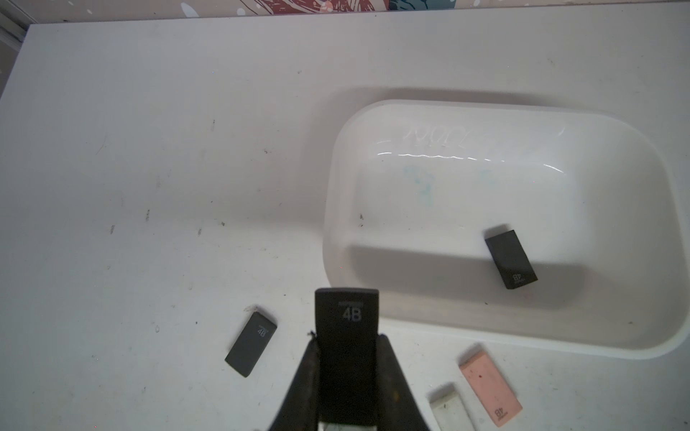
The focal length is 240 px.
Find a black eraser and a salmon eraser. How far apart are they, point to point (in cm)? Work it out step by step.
Black eraser: at (511, 261), depth ≈ 21.5 cm
Salmon eraser: at (480, 371), depth ≈ 19.9 cm
Offset across the image ≈ 9.0 cm
Depth offset = 21.5 - 19.9 = 1.6 cm
Straight-line distance = √(offset across the image² + depth offset²) = √(9.0² + 1.6²) = 9.1 cm
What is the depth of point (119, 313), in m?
0.239
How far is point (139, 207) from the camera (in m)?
0.265
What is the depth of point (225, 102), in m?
0.289
